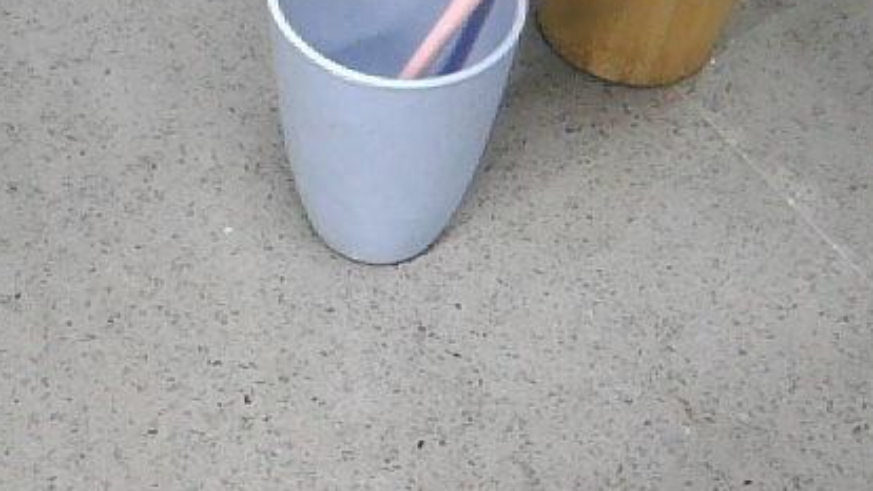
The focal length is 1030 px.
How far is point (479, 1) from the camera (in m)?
0.314
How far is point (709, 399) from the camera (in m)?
0.377
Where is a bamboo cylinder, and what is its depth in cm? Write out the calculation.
Location: (635, 11)
Edges: (540, 12), (730, 12)
Size in pixels = 730 - 540 = 190 px
True size: about 7.9 cm
Distance from the camera = focal length * true size / size in pixels = 1030 * 7.9 / 190 = 42.8 cm
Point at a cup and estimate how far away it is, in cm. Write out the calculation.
Location: (382, 148)
Edges: (279, 101), (500, 101)
Size in pixels = 500 - 279 = 221 px
True size: about 6.9 cm
Distance from the camera = focal length * true size / size in pixels = 1030 * 6.9 / 221 = 32.2 cm
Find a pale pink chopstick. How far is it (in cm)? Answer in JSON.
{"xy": [454, 11], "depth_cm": 31.2}
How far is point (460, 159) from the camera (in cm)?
33.7
